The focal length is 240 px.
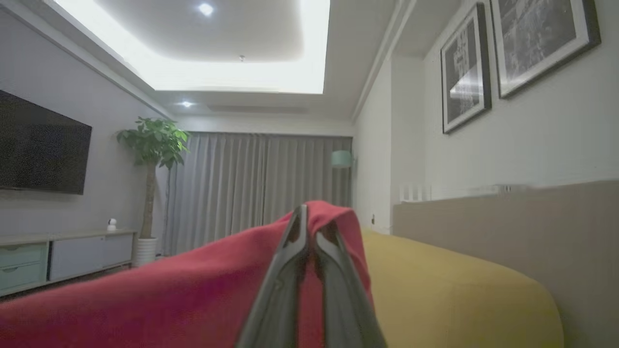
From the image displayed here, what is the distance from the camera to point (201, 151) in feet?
12.91

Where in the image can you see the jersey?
[145, 299]

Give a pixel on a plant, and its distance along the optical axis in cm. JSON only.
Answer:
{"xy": [153, 145], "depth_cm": 301.5}

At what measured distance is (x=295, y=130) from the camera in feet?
12.75

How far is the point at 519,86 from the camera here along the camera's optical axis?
972 mm

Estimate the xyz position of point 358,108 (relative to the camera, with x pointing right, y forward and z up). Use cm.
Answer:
(67.2, 328.4, 116.3)

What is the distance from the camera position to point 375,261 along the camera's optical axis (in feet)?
3.61

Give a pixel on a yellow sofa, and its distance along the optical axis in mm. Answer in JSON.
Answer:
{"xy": [459, 294], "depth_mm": 530}

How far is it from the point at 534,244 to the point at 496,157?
683mm

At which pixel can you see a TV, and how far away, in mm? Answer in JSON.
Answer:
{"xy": [43, 145], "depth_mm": 1929}

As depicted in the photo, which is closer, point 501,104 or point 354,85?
point 501,104

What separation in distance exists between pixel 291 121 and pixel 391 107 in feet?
7.37

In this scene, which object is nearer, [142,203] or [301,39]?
[301,39]

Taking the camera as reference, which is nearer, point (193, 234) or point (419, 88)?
point (419, 88)

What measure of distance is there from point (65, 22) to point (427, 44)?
3.16 m

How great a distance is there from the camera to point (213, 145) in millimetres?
3944

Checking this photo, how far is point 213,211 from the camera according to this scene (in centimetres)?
382.9

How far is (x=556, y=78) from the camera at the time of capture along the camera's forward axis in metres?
0.83

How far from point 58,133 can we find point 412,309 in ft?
10.00

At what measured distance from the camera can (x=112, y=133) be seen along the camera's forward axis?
276.5cm

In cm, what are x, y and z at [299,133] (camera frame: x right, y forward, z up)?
(-16.8, 387.9, 96.9)
